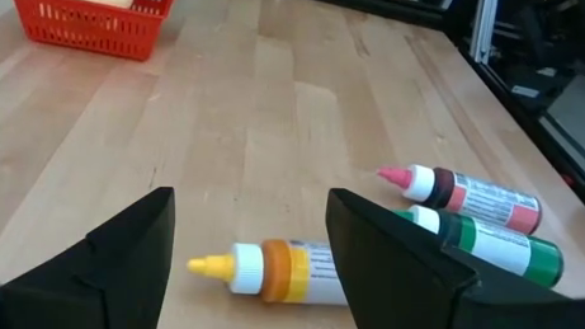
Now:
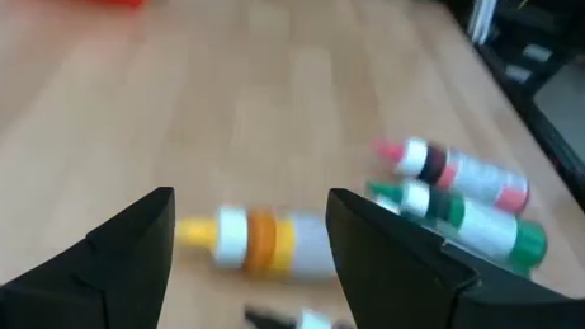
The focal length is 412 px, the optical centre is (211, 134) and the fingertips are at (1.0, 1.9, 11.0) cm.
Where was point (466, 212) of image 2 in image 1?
[477, 233]
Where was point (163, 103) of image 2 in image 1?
[176, 144]
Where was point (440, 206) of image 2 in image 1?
[451, 228]
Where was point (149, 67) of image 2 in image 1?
[161, 111]
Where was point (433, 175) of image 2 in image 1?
[442, 198]
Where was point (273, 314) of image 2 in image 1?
out of view
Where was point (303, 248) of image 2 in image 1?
[318, 276]
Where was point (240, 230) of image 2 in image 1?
[256, 261]
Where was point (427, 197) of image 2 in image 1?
[437, 220]
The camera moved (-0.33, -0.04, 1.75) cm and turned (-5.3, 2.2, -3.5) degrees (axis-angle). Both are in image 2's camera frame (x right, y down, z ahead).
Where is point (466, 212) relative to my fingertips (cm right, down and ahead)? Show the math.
Match in image 1: (477, 233)
Lens distortion: small
Corrected for the turn = (477, 233) rotated by (5.3, -2.2, 3.5) degrees = (445, 206)
Shift in x = 445 - 466 = -21 px
Pixels from centre = 445 - 211 = 234 px
Depth = (focal length * move right - pixels from centre * move ahead) / shift = (412 * (-0.33) - 234 * 1.75) / (-21) = (-135.96 - 409.5) / (-21) = -545.46 / (-21) = 26.0 cm
Right of the camera = (x - centre x) * depth / focal length = (466 - 211) * 26.0 / 412 = 16.1 cm
Down from the camera = (y - centre y) * depth / focal length = (212 - 134) * 26.0 / 412 = 4.9 cm
Offset = (right, down, depth) - fingertips = (16.1, 4.9, 26.0) - (1.0, 1.9, 11.0) = (15.1, 3.0, 15.0) cm
Between the fingers? no
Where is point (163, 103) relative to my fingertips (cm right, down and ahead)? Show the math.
Match in image 1: (176, 144)
Lens distortion: small
Corrected for the turn = (176, 144) rotated by (5.3, -2.2, 3.5) degrees = (161, 103)
Shift in x = 161 - 163 = -2 px, too small to triangulate
Depth: about 31.9 cm
Right of the camera = (x - centre x) * depth / focal length = (163 - 211) * 31.9 / 412 = -3.7 cm
Down from the camera = (y - centre y) * depth / focal length = (103 - 134) * 31.9 / 412 = -2.4 cm
Offset = (right, down, depth) - fingertips = (-3.7, -2.4, 31.9) - (1.0, 1.9, 11.0) = (-4.7, -4.3, 20.9) cm
Between the fingers? no
